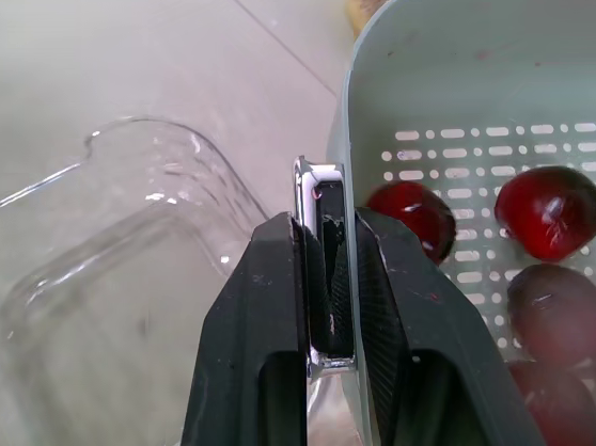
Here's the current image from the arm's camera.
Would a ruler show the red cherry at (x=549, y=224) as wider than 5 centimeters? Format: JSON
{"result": false}

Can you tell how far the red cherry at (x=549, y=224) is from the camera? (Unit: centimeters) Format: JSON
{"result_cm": 13.0}

